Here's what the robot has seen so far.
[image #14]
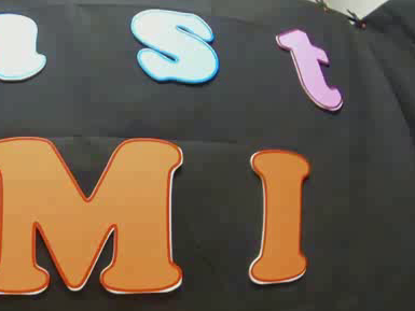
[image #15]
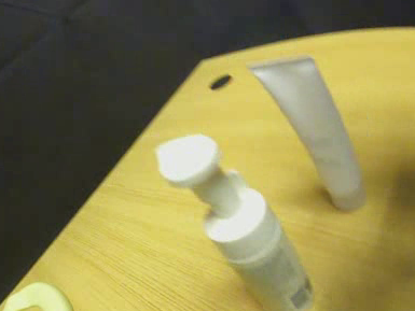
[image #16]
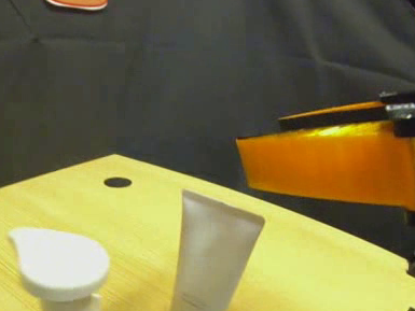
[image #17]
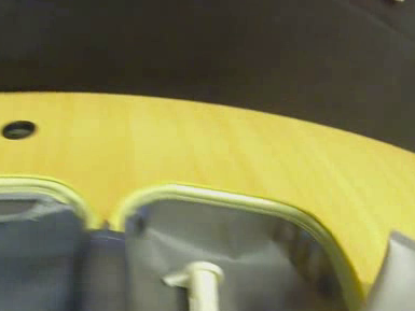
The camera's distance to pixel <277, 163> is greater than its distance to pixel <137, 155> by ten centimetres.
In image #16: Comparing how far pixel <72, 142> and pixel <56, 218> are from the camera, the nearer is pixel <56, 218>.
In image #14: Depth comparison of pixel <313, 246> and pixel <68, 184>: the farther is pixel <313, 246>.
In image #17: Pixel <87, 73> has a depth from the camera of fifty-five centimetres.
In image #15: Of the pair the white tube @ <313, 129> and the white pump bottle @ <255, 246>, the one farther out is the white tube.
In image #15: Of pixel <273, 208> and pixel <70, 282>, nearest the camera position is pixel <273, 208>.
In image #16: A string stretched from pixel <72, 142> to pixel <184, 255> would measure fifty-four centimetres.
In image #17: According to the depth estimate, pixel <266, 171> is fifty-five centimetres from the camera.
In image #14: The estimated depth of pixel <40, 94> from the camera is fifty-seven centimetres.
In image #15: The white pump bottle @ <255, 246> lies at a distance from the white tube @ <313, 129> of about thirteen centimetres.
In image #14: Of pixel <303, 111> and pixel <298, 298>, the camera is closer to pixel <298, 298>.
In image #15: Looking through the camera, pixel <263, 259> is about twenty-two centimetres away.
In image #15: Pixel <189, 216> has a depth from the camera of forty-seven centimetres.
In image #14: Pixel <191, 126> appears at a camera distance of sixty-eight centimetres.
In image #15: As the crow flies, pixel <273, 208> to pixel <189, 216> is thirteen centimetres.
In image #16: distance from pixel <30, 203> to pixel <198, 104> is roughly forty-four centimetres
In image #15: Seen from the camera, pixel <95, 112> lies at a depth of seventy-two centimetres.
